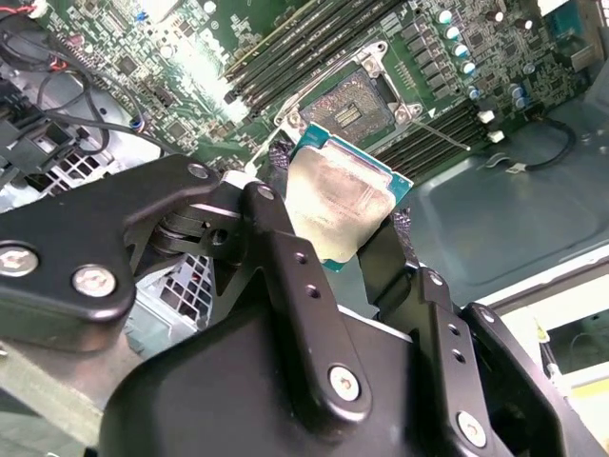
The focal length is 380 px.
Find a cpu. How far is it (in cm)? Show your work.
Position in the image: (343, 205)
Endpoints: (288, 174), (377, 229)
Apparent size = sqrt((377 - 288)^2 + (229 - 174)^2) = 105 px
True size: about 4.2 cm
Depth = focal length * true size / apparent size = 380 * 4.2 / 105 = 15.2 cm
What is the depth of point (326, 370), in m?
0.06
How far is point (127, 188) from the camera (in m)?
0.08
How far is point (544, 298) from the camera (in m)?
0.20
